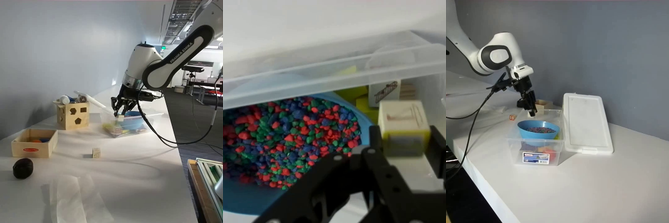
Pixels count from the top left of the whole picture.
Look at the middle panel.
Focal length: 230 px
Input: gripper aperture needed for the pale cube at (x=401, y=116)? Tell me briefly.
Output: The physical width of the pale cube at (x=401, y=116) comes out to 0.033 meters.
